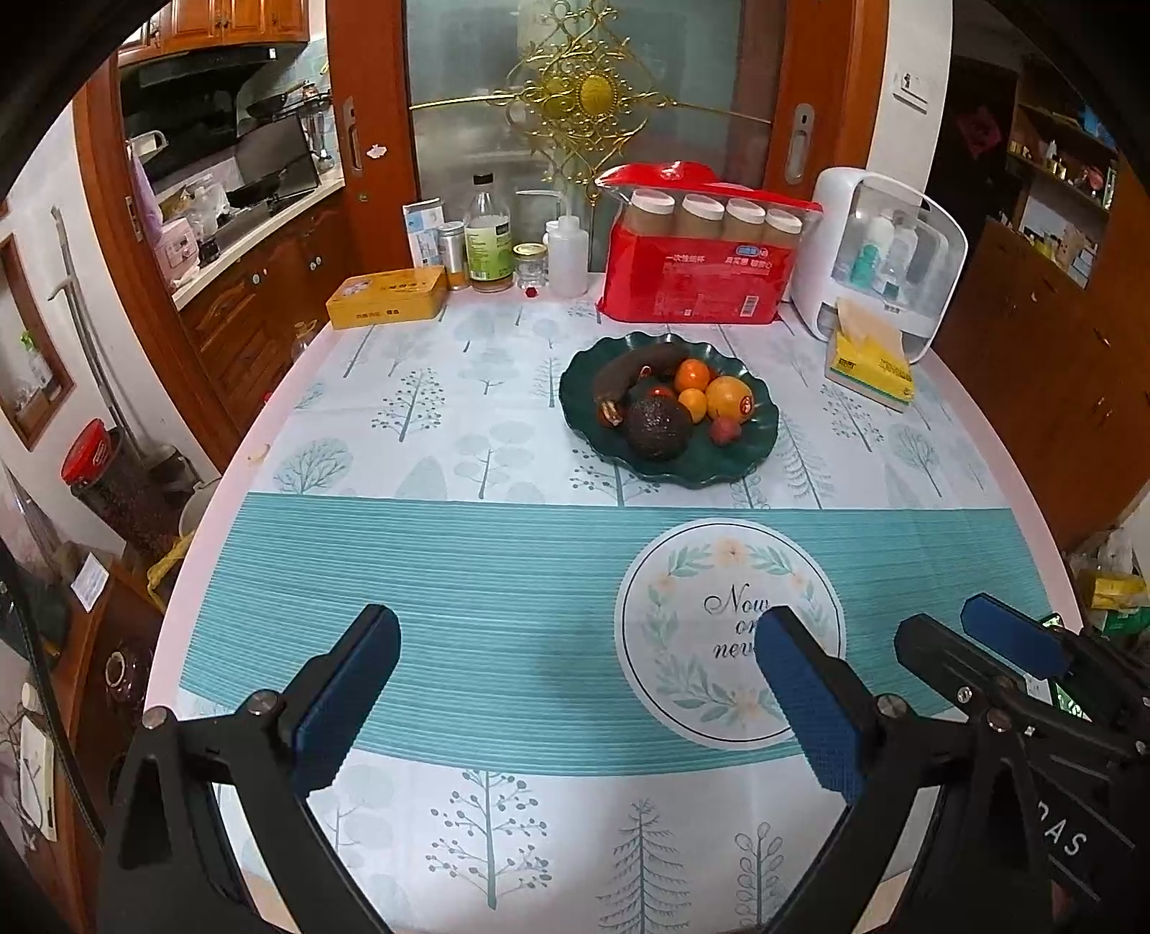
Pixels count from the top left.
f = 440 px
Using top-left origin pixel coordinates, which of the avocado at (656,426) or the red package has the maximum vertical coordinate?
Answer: the avocado
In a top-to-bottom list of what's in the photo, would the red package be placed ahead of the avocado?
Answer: yes
